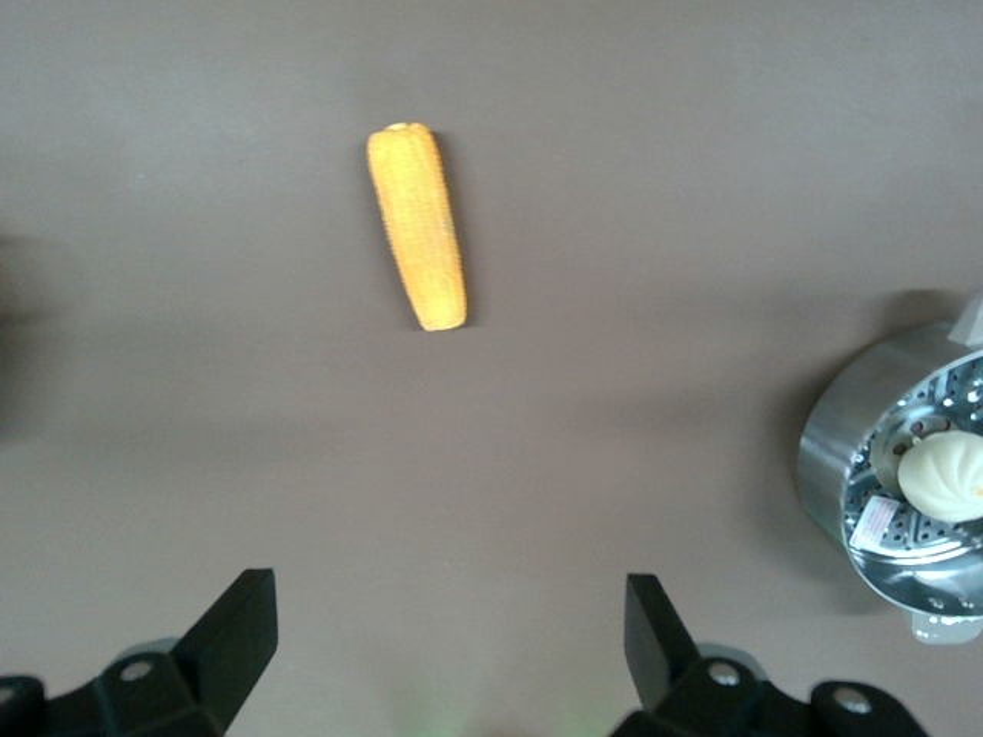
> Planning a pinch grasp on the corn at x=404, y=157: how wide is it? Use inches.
1.9
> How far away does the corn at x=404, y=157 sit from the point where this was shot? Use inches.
16.5
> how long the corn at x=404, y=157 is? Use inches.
6.0
